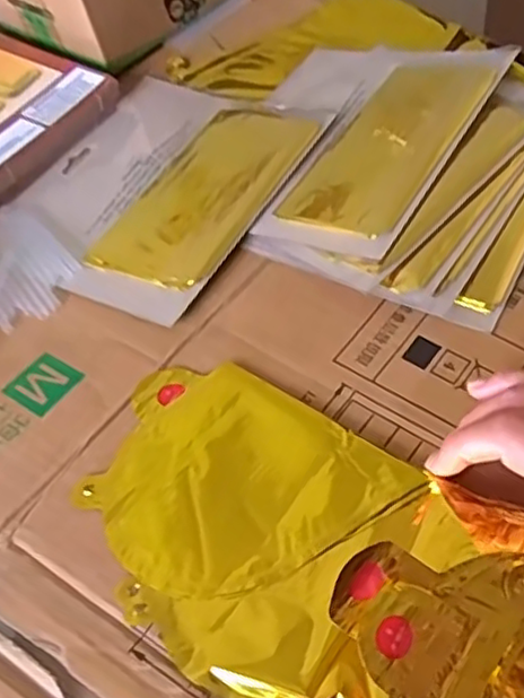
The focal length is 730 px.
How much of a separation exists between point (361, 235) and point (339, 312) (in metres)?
0.044

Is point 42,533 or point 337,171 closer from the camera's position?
point 42,533

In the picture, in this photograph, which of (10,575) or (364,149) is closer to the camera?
(10,575)

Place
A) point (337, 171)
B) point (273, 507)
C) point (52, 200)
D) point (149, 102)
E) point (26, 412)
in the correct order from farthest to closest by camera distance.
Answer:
1. point (149, 102)
2. point (52, 200)
3. point (337, 171)
4. point (26, 412)
5. point (273, 507)

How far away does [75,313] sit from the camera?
456 mm

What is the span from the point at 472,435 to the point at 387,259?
0.470ft

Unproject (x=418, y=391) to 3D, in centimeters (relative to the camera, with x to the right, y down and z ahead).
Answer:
(8.4, 2.3, 38.6)

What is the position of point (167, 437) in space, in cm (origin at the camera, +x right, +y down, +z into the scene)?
(-4.7, 4.7, 38.2)

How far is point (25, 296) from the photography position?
18.53 inches

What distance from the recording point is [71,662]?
324mm

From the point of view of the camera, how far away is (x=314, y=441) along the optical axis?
1.212 feet

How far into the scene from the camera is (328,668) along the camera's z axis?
0.989 ft

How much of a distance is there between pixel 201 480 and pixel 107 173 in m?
0.254

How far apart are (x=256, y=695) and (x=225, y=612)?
0.040 m

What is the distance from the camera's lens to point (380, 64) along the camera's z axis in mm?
538

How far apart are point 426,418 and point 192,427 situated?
0.121 m

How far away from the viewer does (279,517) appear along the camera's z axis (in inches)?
13.68

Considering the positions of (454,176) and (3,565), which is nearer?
(3,565)

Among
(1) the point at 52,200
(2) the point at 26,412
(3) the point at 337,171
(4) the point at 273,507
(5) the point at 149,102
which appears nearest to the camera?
(4) the point at 273,507

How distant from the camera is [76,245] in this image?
0.487m

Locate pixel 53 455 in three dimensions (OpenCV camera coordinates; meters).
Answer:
(-0.106, 0.057, 0.392)

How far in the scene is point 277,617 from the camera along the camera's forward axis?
1.049ft

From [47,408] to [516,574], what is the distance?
264 mm
